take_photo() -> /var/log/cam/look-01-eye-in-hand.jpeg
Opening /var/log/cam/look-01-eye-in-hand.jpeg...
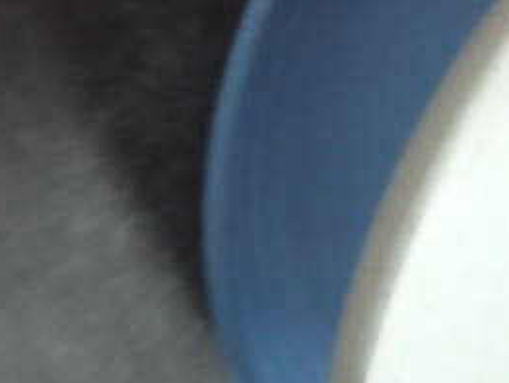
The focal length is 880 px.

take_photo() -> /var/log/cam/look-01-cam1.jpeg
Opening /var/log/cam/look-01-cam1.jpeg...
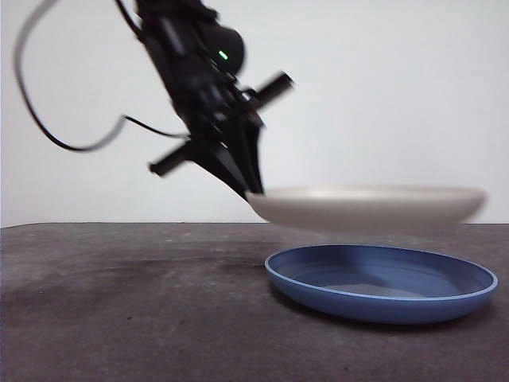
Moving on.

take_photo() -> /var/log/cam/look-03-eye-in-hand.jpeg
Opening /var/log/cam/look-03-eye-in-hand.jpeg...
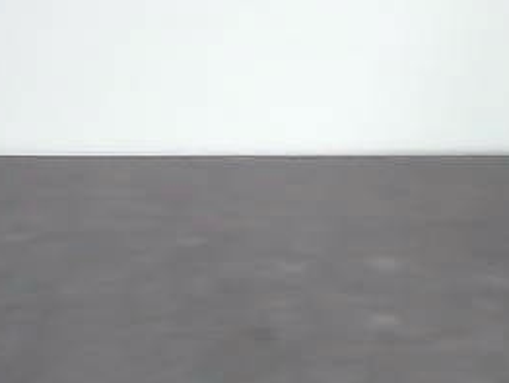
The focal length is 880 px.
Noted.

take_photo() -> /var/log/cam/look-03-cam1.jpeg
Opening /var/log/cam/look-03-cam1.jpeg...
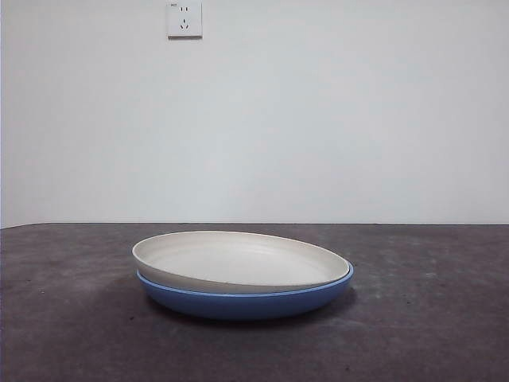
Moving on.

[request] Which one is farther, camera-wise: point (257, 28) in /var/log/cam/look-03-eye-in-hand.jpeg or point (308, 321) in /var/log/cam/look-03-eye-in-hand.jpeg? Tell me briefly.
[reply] Point (257, 28) in /var/log/cam/look-03-eye-in-hand.jpeg lies farther out.
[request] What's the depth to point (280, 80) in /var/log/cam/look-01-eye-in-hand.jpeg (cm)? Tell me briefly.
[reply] The camera is 18.8 centimetres from point (280, 80) in /var/log/cam/look-01-eye-in-hand.jpeg.
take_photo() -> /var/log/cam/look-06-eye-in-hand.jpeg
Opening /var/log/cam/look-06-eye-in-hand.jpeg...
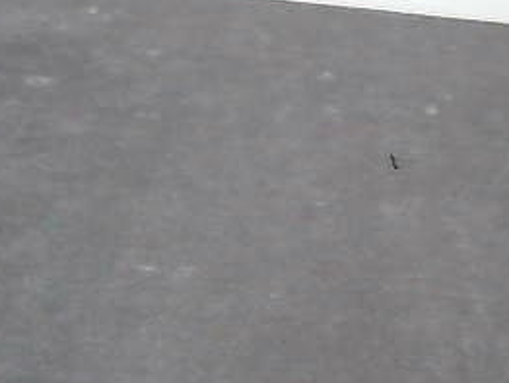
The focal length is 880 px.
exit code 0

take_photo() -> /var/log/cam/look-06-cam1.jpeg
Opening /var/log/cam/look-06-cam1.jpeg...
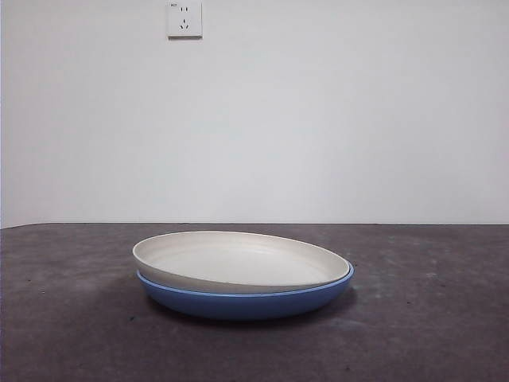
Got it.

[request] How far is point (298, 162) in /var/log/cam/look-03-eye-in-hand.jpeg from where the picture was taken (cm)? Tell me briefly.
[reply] It's about 76.2 centimetres away.
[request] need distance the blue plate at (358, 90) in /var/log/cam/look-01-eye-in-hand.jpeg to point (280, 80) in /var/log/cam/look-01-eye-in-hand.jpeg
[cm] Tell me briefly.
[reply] About 2.1 centimetres, straight-line.
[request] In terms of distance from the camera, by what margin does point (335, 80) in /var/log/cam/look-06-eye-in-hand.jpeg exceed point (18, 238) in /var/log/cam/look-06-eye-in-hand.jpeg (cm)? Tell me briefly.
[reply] Point (335, 80) in /var/log/cam/look-06-eye-in-hand.jpeg is farther by 18.9 centimetres.
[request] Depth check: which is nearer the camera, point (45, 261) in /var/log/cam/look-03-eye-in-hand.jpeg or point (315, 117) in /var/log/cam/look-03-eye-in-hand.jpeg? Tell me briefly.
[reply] Looks like point (45, 261) in /var/log/cam/look-03-eye-in-hand.jpeg.
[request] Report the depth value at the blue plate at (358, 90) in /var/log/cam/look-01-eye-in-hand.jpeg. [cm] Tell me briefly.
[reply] Its depth is about 19.9 centimetres.
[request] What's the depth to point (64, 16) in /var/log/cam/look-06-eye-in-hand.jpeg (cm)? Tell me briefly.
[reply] Maybe 64.9 centimetres.
